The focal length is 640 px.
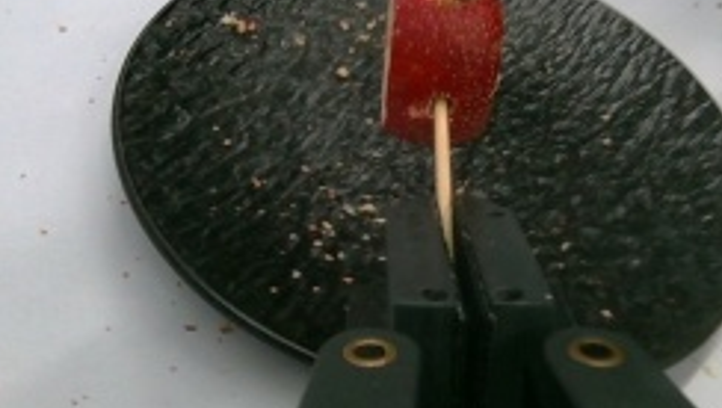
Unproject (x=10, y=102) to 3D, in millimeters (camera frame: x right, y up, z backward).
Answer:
(-117, 34, -218)

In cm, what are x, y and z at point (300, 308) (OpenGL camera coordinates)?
(-1.5, -2.6, -15.9)

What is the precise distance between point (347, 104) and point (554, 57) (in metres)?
0.09

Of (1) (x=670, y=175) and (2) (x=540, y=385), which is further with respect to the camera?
(1) (x=670, y=175)

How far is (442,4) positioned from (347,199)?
0.10 metres

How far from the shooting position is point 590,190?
213 mm

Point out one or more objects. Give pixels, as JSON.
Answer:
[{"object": "wooden skewer", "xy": [439, 161]}]

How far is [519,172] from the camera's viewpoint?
8.50 inches

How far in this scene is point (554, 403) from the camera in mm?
66

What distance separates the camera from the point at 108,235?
18.9 centimetres

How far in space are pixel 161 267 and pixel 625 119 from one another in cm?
17.0

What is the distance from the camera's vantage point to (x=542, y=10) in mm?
268

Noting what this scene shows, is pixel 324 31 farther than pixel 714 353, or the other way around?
pixel 324 31

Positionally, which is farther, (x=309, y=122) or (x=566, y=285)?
(x=309, y=122)

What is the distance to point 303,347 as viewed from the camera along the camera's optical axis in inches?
5.81

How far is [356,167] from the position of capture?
20.6 centimetres

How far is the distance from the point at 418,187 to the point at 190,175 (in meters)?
0.07

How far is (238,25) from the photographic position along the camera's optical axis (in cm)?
23.3
